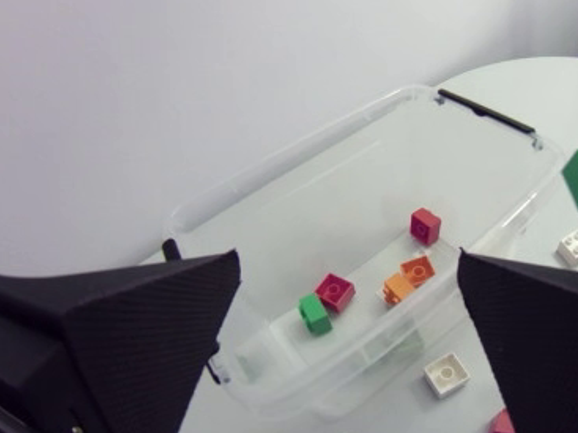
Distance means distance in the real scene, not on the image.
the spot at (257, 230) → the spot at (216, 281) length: 9 inches
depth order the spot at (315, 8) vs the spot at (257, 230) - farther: The spot at (315, 8)
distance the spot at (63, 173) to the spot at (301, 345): 15 inches
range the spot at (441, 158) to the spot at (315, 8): 12 inches
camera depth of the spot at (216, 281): 4 inches
